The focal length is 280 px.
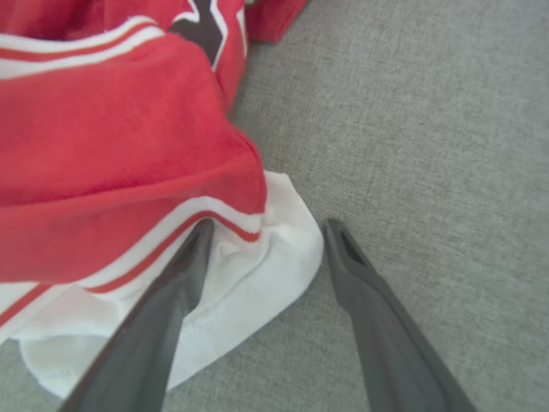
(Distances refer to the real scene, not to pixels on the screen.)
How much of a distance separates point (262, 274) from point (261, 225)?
0.058ft

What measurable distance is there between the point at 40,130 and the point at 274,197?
0.241ft

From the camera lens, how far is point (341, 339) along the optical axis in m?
0.099

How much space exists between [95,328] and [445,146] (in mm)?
139

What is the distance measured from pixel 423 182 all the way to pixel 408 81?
0.040m

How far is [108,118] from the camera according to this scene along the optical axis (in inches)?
2.91

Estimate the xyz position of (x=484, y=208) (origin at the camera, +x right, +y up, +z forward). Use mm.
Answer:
(73, -1, 97)

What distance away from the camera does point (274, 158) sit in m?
0.109

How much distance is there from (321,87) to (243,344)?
0.339ft

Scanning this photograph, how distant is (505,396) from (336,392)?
0.179ft

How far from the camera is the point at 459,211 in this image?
3.87 inches

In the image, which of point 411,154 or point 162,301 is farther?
point 411,154

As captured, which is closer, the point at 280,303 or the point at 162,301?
the point at 162,301

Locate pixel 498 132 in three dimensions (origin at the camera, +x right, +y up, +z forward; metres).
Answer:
(0.081, 0.027, 0.100)

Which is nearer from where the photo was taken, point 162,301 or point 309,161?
point 162,301

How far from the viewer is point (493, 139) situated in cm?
10.0

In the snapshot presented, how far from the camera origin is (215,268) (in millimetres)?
99

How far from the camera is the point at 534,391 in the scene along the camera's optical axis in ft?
0.293

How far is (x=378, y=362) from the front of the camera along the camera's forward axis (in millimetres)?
65

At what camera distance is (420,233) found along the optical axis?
0.325ft

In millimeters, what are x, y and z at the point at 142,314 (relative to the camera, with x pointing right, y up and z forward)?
(-31, -26, 65)
